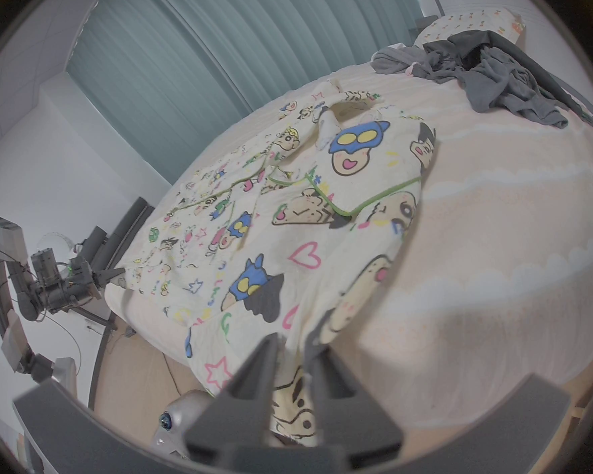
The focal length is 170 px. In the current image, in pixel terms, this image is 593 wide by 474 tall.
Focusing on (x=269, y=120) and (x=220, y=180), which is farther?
(x=269, y=120)

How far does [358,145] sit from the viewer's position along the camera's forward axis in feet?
0.382

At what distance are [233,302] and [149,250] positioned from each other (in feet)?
1.287

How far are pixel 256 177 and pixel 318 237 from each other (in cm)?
15.7

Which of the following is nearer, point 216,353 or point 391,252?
point 391,252

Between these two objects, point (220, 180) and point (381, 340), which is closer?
point (381, 340)

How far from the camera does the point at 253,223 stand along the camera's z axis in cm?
17.0

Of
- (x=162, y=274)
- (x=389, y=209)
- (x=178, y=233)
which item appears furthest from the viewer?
(x=178, y=233)

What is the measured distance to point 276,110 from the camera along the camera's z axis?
648mm

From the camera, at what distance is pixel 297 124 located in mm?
232

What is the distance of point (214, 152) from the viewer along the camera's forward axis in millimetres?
738

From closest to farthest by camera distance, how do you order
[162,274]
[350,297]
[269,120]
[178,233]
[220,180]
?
1. [350,297]
2. [162,274]
3. [178,233]
4. [220,180]
5. [269,120]

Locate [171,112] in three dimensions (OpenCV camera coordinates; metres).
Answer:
(-1.269, -1.306, 1.292)

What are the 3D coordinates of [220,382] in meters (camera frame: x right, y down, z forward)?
(-0.054, 0.105, 0.094)

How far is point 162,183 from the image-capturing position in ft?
6.477

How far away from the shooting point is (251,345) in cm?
9.4

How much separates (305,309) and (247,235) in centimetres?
10.7

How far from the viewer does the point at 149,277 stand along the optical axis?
0.786 feet

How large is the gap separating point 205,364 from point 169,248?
0.759ft

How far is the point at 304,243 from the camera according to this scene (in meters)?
0.117

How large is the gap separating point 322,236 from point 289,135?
181mm

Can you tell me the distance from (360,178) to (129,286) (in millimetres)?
466

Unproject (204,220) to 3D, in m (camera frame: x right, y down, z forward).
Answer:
(-0.139, -0.026, 0.243)
